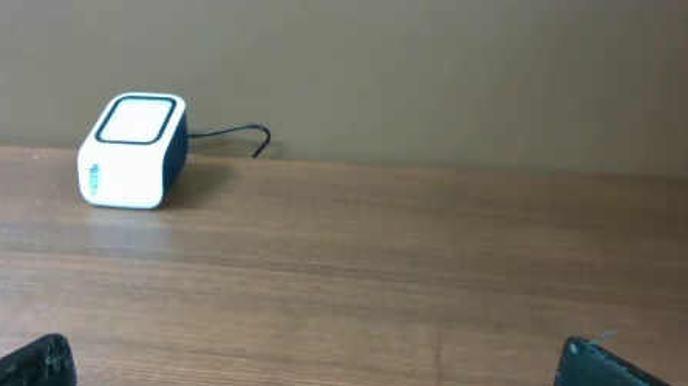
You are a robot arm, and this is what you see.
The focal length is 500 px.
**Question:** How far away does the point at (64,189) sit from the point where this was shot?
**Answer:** Approx. 21.1 in

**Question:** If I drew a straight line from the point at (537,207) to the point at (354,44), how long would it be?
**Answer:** Approx. 10.7 in

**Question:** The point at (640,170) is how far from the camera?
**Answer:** Approx. 24.9 in

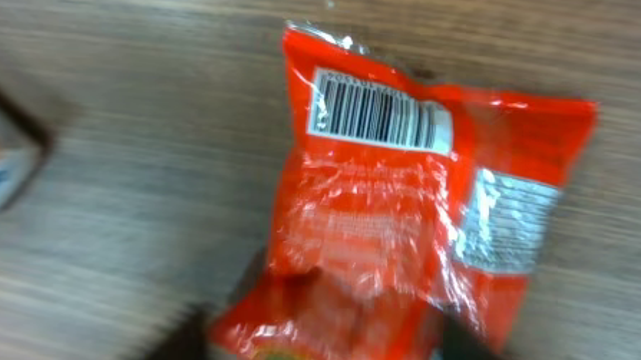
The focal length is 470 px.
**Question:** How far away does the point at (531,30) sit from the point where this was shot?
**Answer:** Approx. 6.3 in

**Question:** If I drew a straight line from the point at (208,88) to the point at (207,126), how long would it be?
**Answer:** Approx. 0.6 in

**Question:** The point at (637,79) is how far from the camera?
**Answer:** Approx. 6.3 in

